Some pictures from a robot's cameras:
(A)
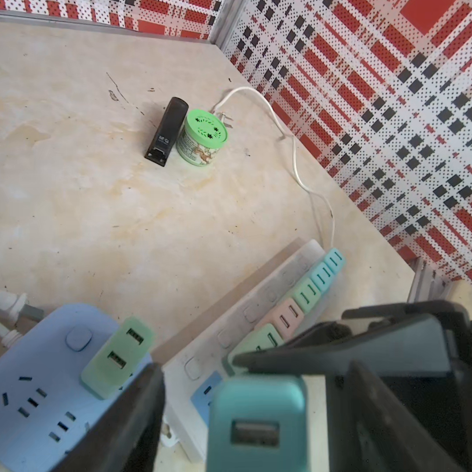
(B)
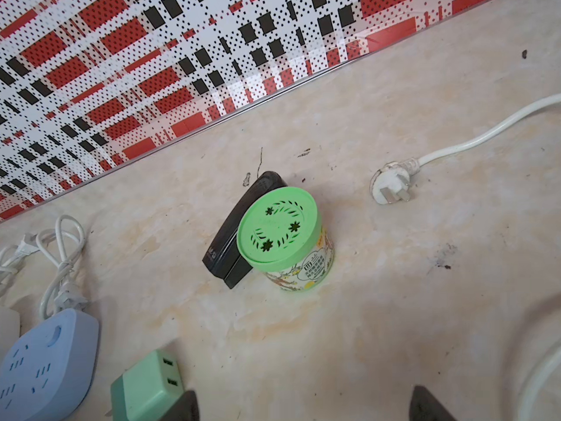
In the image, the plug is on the right.
